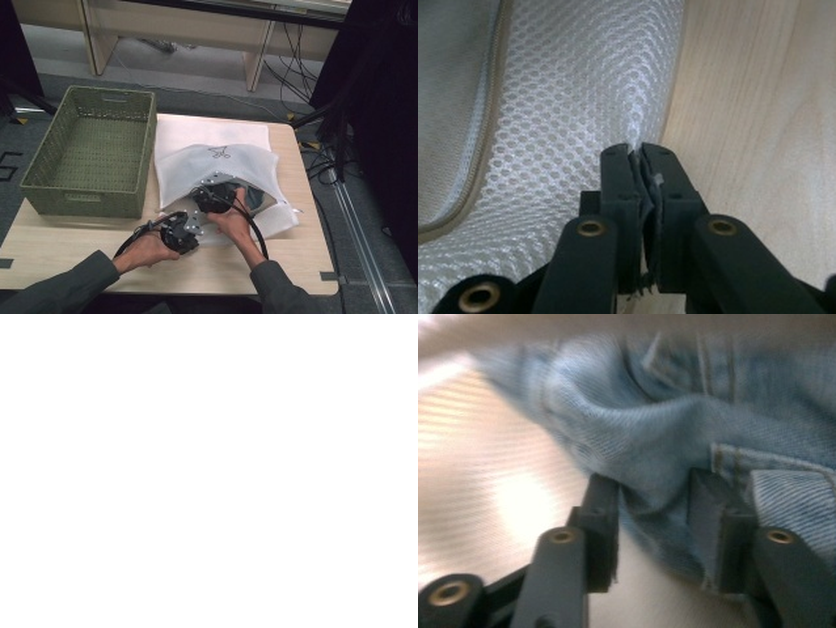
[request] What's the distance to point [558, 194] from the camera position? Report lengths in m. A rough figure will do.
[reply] 0.10 meters.
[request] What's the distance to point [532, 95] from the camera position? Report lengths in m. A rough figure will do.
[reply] 0.11 meters.
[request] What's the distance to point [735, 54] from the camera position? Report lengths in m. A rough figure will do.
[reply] 0.13 meters.
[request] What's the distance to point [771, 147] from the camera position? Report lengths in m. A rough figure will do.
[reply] 0.12 meters.
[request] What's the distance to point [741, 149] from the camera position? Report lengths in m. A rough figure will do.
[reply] 0.12 meters.
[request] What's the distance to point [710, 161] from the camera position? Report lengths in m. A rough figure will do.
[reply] 0.12 meters.
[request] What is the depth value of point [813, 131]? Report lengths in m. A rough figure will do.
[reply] 0.12 meters.
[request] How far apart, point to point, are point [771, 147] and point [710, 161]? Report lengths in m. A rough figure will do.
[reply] 0.02 meters.
